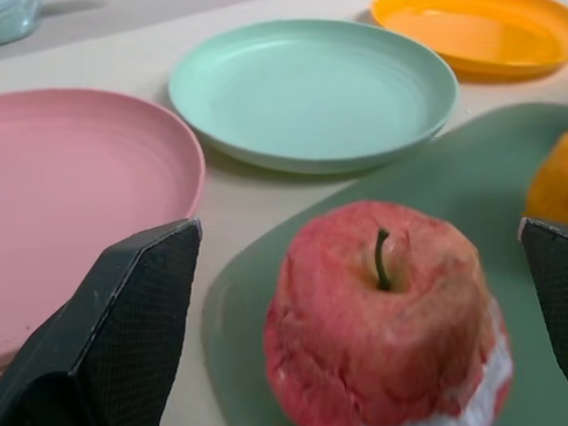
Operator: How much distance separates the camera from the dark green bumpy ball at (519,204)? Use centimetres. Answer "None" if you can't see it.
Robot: None
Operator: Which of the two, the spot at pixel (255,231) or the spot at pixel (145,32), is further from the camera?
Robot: the spot at pixel (145,32)
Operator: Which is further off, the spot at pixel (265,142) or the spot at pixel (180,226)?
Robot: the spot at pixel (265,142)
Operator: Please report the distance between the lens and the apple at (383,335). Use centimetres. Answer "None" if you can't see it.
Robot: 11 cm
